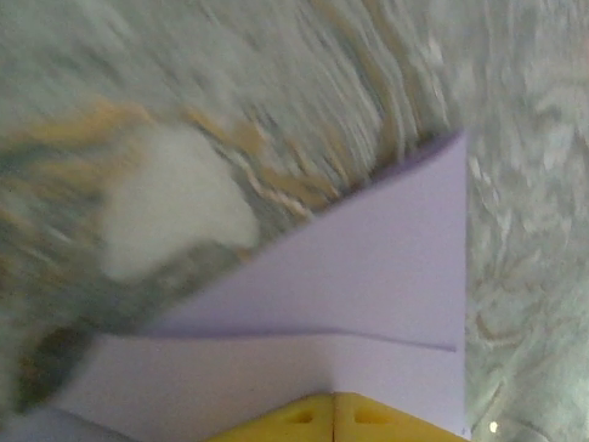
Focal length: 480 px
Question: Out of the spot at (396, 361) and the spot at (401, 38), which is closer in? Reply in plain English.
Answer: Of the spot at (396, 361) and the spot at (401, 38), the shallower in depth is the spot at (401, 38).

Question: Out of the spot at (575, 95) and the spot at (258, 117), which is closer in? Reply in plain English.
Answer: Of the spot at (575, 95) and the spot at (258, 117), the shallower in depth is the spot at (258, 117).

Question: Out of the spot at (285, 140) and the spot at (414, 112), which is closer in? Reply in plain English.
Answer: Of the spot at (285, 140) and the spot at (414, 112), the shallower in depth is the spot at (285, 140).

Question: distance camera the spot at (283, 387)
No need to be exact. Reply in plain English.
Answer: The spot at (283, 387) has a depth from the camera of 80 millimeters.

